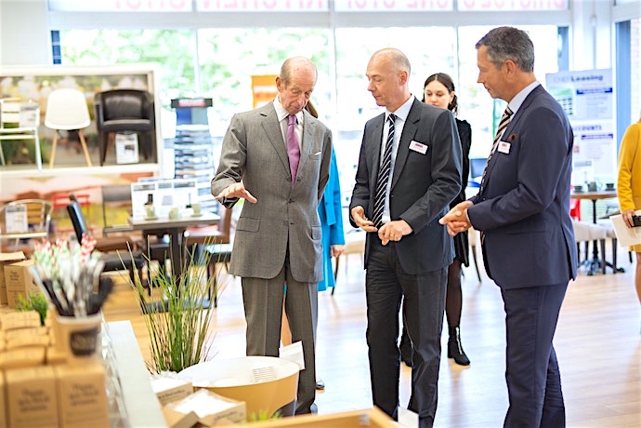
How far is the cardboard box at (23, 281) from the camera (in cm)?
295.5
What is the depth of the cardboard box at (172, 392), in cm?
203.7
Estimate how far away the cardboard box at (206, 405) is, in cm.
184.3
